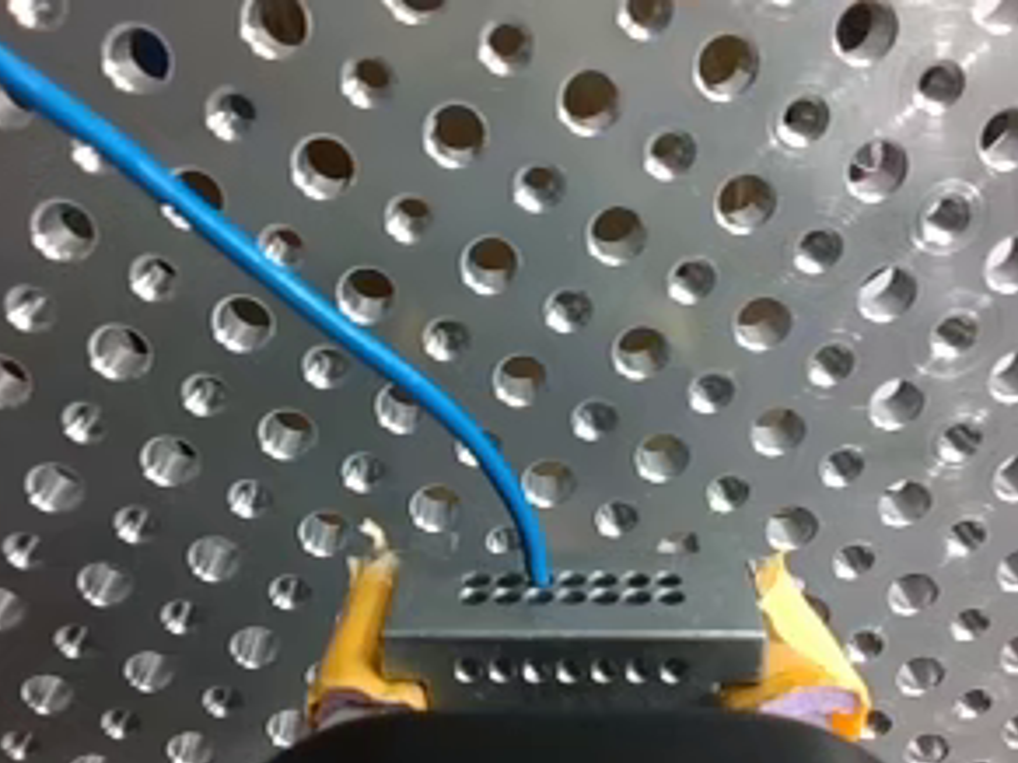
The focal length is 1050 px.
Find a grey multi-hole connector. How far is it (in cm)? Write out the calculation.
Pixel: (610, 638)
Edge pixels: (386, 633), (764, 633)
Size in the image = 764 - 386 = 378 px
Real size ~ 4.0 cm
Distance from the camera = focal length * real size / size in the image = 1050 * 4.0 / 378 = 11.1 cm
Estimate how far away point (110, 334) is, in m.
0.17
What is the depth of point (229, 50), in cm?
14.7
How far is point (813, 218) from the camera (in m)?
0.16
